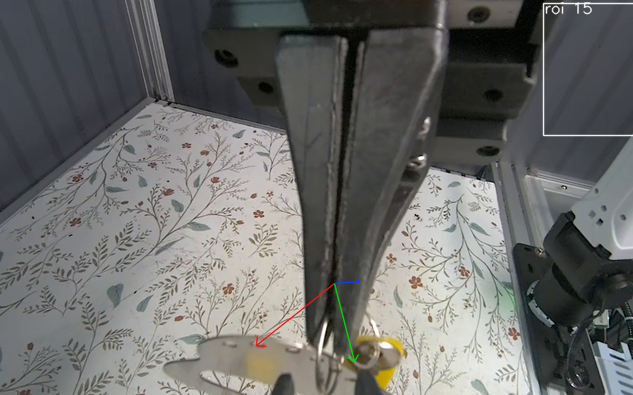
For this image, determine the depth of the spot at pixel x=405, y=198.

roughly 5.0 in

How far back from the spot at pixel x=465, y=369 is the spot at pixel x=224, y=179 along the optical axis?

roughly 7.4 in

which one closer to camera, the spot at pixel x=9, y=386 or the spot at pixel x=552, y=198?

the spot at pixel x=9, y=386

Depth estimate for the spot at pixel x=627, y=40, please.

roughly 20.3 in

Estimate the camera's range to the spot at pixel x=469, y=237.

roughly 21.5 in

